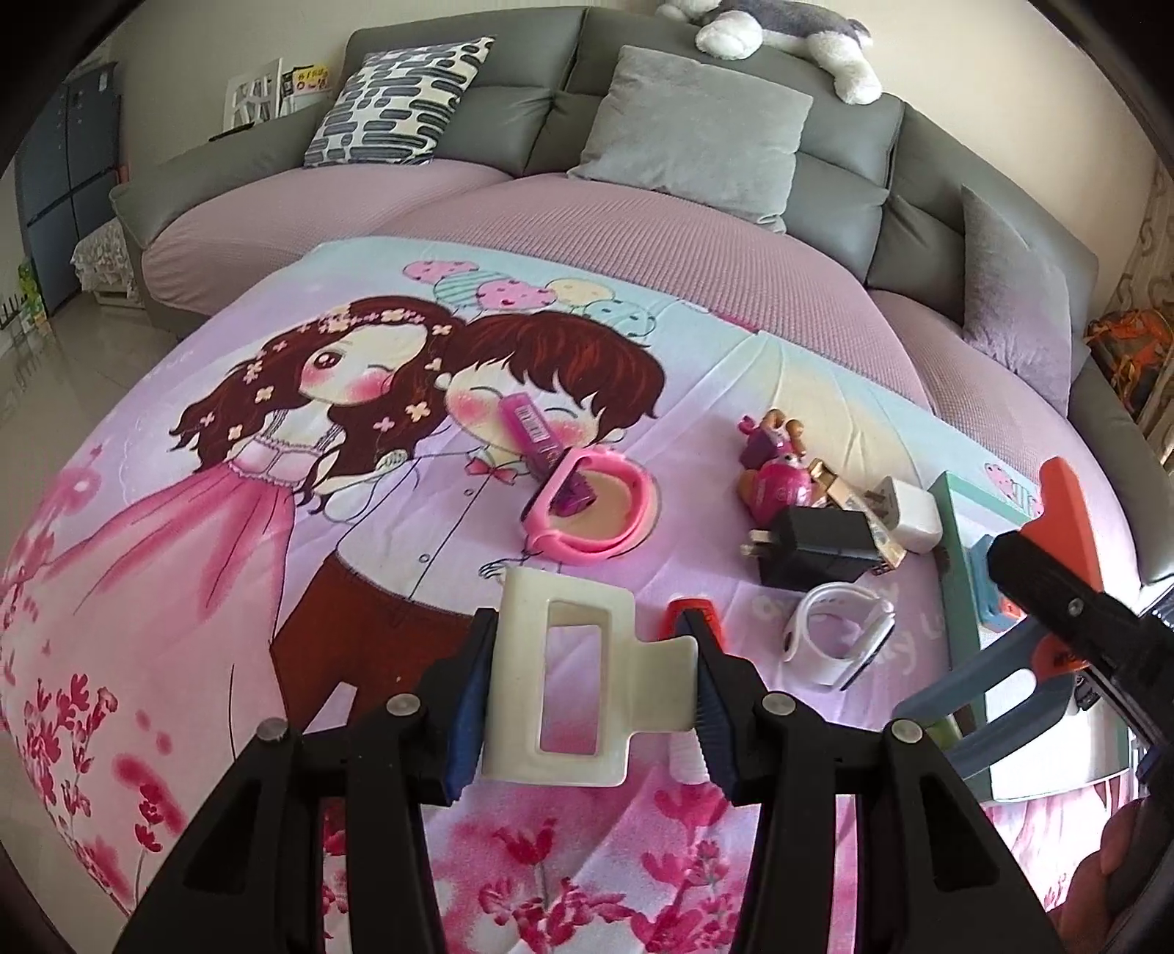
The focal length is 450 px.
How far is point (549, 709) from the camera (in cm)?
16.0
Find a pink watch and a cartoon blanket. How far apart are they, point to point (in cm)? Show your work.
Pink watch: pixel (544, 538), depth ≈ 19.1 cm
Cartoon blanket: pixel (287, 525), depth ≈ 18.2 cm
Gap in the image plane ≈ 12.5 cm
Depth gap = 19.1 - 18.2 = 0.9 cm
Total distance = √(gap in the image plane² + depth gap²) = √(12.5² + 0.9²) = 12.5 cm
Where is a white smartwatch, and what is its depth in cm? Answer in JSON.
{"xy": [850, 621], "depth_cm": 20.4}
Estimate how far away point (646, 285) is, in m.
0.42
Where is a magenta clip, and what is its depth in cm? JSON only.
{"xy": [523, 419], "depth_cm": 24.1}
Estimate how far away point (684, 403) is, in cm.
27.8
